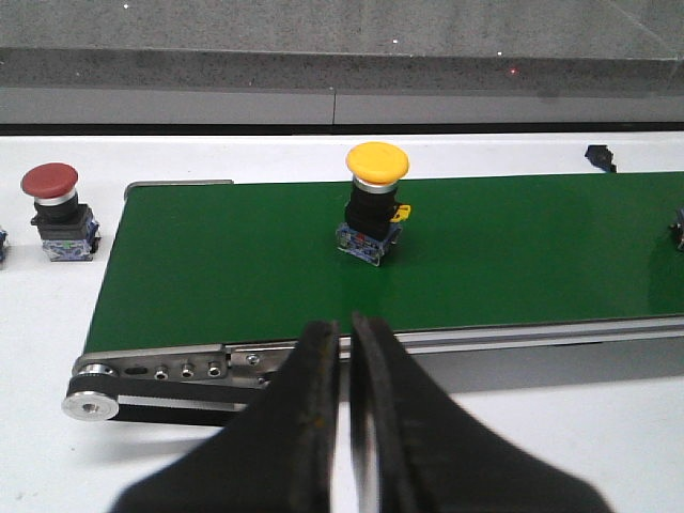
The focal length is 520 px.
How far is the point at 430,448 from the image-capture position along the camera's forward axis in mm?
66

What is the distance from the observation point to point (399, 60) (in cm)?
54.2

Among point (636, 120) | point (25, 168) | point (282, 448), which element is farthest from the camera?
point (636, 120)

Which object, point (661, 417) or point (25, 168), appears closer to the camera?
point (661, 417)

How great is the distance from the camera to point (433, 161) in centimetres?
57.1

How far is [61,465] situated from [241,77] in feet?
1.242

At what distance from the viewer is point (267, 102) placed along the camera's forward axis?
1.869 ft

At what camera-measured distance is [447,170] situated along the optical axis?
561mm

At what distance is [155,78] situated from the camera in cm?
53.0

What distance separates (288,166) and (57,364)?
282 millimetres

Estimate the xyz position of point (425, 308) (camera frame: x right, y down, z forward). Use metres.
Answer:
(0.052, 0.047, 0.326)

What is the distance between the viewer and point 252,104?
1.871ft

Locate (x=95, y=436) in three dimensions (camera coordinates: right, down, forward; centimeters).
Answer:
(-15.2, 12.5, 32.4)

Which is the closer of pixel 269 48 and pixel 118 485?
pixel 118 485

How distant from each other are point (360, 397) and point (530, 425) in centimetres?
29.3

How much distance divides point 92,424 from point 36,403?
4.2cm

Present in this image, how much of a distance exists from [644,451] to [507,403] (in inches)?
3.48

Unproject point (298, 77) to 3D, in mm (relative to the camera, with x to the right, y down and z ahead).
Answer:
(-46, -161, 545)

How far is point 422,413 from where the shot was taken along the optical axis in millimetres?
75

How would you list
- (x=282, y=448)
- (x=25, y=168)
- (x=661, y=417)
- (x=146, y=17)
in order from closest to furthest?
(x=282, y=448) < (x=661, y=417) < (x=25, y=168) < (x=146, y=17)

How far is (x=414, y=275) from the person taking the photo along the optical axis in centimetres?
34.7

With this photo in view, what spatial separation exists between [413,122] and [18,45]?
1.332ft

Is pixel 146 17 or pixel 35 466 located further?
pixel 146 17
